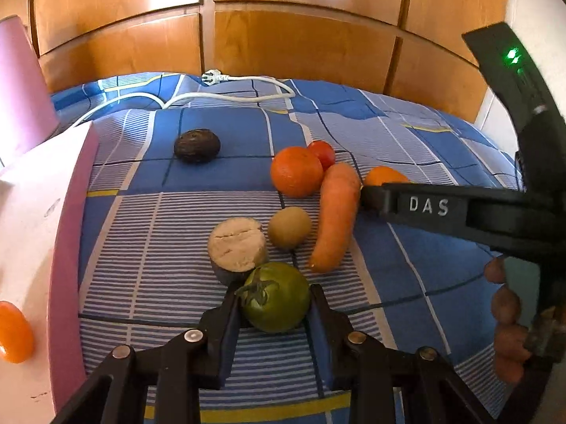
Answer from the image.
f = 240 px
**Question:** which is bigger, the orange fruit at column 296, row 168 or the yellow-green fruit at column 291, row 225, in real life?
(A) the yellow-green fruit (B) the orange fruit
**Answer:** (B)

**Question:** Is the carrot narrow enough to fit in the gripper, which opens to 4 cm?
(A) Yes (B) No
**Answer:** (A)

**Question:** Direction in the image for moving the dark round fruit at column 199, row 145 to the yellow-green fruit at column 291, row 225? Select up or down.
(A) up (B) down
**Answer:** (B)

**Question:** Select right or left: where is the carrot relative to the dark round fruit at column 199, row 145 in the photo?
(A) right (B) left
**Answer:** (A)

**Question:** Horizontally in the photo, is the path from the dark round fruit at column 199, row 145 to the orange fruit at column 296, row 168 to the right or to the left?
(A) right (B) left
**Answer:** (A)

